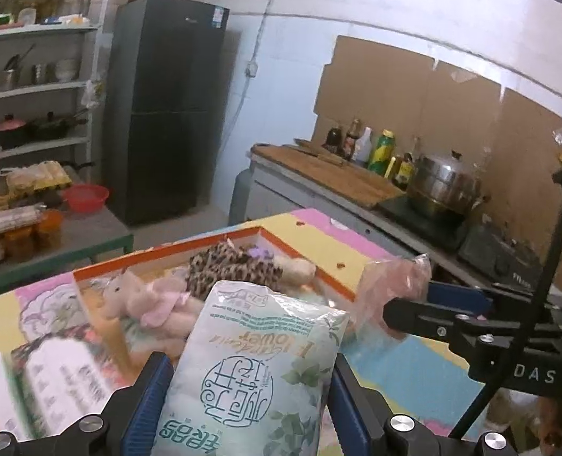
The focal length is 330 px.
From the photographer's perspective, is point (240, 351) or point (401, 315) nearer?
point (240, 351)

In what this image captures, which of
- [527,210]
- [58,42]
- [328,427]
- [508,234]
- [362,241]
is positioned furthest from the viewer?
[58,42]

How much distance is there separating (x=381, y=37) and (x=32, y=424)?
180.9 cm

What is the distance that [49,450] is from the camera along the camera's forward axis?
0.053m

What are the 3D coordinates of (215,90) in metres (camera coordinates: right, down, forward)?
(-0.409, -0.924, 2.015)

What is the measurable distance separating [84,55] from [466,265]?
7.368 ft

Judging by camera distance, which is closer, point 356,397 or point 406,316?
point 356,397

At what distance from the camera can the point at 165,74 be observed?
168.2 centimetres

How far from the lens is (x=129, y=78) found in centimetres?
159.5

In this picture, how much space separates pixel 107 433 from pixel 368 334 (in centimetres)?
15.9

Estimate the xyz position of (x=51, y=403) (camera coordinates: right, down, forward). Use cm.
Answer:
(-15.6, 11.5, 16.0)

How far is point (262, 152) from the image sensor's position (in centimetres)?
132.3

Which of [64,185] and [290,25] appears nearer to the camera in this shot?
[64,185]

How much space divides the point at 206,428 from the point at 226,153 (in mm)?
2315

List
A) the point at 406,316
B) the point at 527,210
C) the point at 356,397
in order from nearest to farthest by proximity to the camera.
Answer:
the point at 356,397 < the point at 406,316 < the point at 527,210

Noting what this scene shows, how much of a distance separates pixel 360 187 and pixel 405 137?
1.545ft

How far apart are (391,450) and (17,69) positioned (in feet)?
6.908

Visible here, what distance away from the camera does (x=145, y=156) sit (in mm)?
1862

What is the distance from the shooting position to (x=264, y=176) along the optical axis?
1.370 m

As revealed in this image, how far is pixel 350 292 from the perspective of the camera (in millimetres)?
420

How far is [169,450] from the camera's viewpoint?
7.8 centimetres

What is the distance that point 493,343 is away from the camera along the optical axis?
11.2cm

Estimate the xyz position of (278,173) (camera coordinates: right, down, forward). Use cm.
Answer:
(-0.7, -22.1, 132.6)
